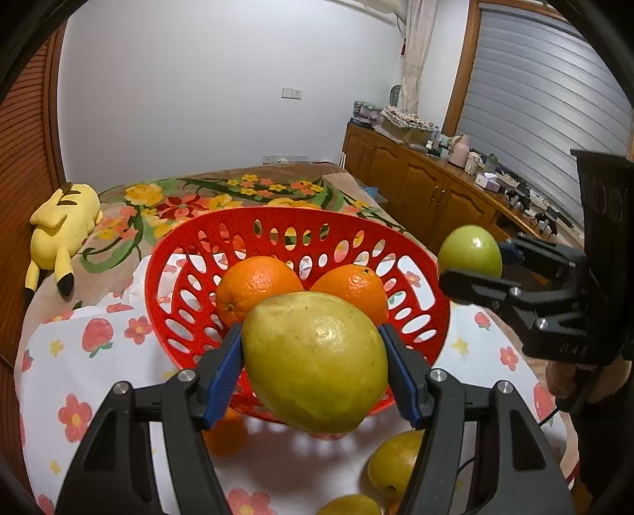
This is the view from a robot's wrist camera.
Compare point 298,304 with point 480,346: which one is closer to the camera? point 298,304
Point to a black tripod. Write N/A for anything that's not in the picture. N/A
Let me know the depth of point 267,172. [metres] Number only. 1.222
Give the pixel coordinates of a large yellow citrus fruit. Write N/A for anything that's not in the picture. 315,363
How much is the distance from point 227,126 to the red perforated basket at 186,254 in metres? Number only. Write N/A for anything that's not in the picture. 1.821
